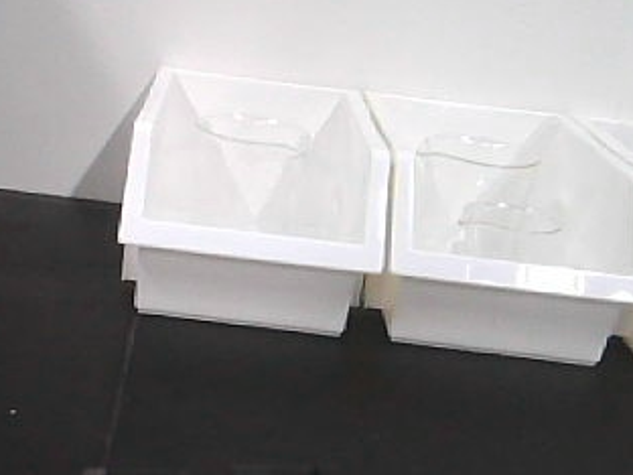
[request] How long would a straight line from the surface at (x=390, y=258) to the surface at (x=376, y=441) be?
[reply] roughly 4.9 inches
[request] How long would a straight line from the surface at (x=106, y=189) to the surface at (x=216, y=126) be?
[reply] roughly 4.4 inches
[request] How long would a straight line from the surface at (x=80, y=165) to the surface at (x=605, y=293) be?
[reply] roughly 16.1 inches
